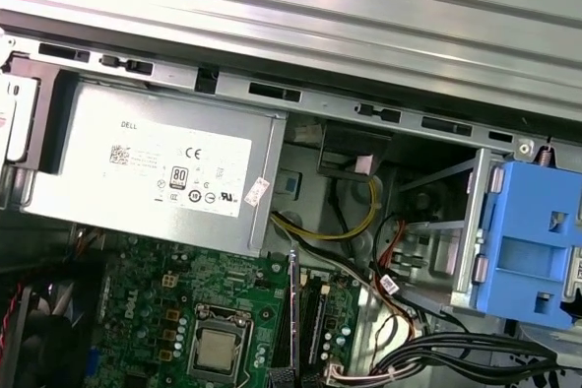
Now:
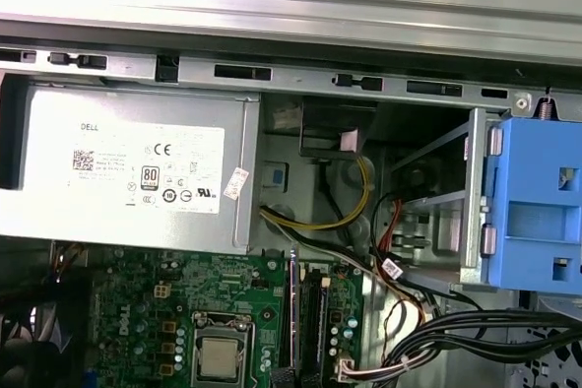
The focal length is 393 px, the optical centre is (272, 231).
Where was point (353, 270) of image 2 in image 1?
[351, 281]
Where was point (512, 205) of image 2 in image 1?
[505, 240]
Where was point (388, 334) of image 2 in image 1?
[378, 345]
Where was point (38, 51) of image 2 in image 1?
[92, 52]
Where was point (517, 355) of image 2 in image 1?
[497, 377]
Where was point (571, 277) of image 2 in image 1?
[551, 311]
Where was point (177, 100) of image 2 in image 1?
[212, 110]
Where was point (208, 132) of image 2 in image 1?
[236, 142]
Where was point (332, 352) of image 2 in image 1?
[323, 356]
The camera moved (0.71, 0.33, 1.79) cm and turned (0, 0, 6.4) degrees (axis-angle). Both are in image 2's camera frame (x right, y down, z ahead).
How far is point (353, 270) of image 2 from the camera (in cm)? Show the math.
In image 1: (351, 281)
Lens distortion: small
Without the rotation = (351, 281) rotated by (0, 0, -6.4) degrees = (356, 272)
Shift in x = 356 − 353 = 3 px, too small to triangulate
Depth ≈ 33.3 cm
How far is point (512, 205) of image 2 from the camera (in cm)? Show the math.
In image 1: (505, 240)
Lens distortion: small
Without the rotation = (505, 240) rotated by (0, 0, -6.4) degrees = (505, 214)
Shift in y = 214 − 205 = 9 px, too small to triangulate
Depth ≈ 18.6 cm
